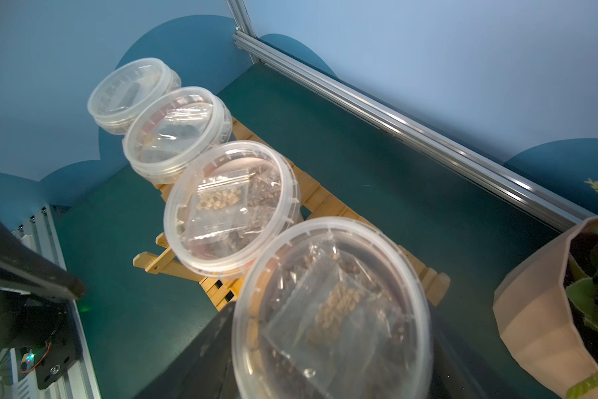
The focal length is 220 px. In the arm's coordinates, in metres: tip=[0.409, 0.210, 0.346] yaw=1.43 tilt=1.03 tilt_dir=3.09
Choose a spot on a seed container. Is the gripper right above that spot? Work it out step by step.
Seed container: pixel (331, 311)
Going straight down, the gripper lands at: (321, 315)
Gap right in the image ≈ 0.006 m
Gap up in the image ≈ 0.000 m
Image right, in the arm's axes = (cos(yaw), sin(yaw)) = (cos(1.43), sin(1.43)) = (0.140, 0.990)
Image up, in the arm's axes = (-sin(yaw), cos(yaw)) = (-0.990, 0.140)
Move = gap right × image right + gap up × image up = 0.006 × (0.140, 0.990) + 0.000 × (-0.990, 0.140) = (0.001, 0.006) m
New position = tip + move = (0.409, 0.210) + (0.001, 0.006) = (0.410, 0.216) m
Distance to move = √(0.001² + 0.006²) = 0.006 m
Lined up (within 0.02 m)? 0.006 < 0.02, so yes
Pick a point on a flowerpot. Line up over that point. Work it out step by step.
Flowerpot: pixel (535, 311)
Going straight down, the gripper lands at: (321, 315)
Gap right in the image ≈ 0.208 m
Gap up in the image ≈ 0.016 m
Image right, in the arm's axes = (cos(yaw), sin(yaw)) = (cos(1.43), sin(1.43)) = (0.140, 0.990)
Image up, in the arm's axes = (-sin(yaw), cos(yaw)) = (-0.990, 0.140)
Move = gap right × image right + gap up × image up = 0.208 × (0.140, 0.990) + 0.016 × (-0.990, 0.140) = (0.013, 0.208) m
New position = tip + move = (0.409, 0.210) + (0.013, 0.208) = (0.422, 0.418) m
Distance to move = √(0.013² + 0.208²) = 0.208 m
Lined up before moving (within 0.02 m)? 0.208 ≥ 0.02, so no
